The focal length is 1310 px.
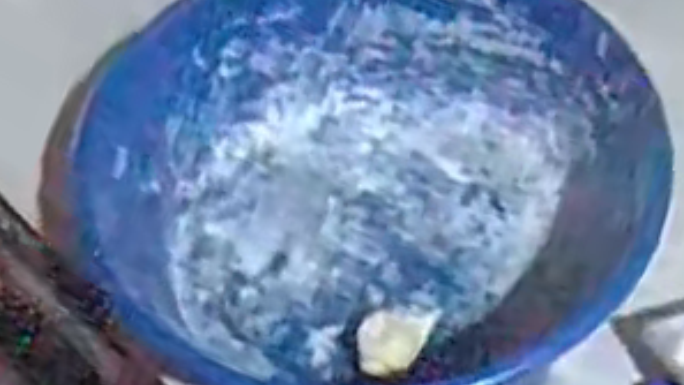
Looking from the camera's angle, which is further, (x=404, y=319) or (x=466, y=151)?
(x=466, y=151)

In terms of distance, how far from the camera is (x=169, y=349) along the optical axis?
1.997ft

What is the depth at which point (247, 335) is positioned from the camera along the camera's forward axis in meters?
0.61

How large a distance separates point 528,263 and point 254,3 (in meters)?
0.19

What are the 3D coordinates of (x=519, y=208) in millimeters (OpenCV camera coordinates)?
(89, 8, 651)

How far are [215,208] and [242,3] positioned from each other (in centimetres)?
10.3

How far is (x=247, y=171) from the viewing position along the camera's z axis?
0.67 metres

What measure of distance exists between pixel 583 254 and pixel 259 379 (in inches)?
6.43

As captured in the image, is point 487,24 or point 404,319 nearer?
point 404,319

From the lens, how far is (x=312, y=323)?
0.62 m

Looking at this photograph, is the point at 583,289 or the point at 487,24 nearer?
the point at 583,289

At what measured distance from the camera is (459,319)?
602mm

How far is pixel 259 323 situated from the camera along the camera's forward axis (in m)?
0.62

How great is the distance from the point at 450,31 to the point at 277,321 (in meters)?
0.18

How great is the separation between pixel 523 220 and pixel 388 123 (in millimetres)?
94

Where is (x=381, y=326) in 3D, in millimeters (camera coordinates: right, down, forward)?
(18, 60, 587)

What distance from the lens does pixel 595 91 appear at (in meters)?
0.64

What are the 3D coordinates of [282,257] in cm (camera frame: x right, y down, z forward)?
(-2.9, 3.1, 64.0)

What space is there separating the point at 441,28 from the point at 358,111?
0.206 ft

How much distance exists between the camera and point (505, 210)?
65.0 cm

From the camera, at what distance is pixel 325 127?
2.262ft
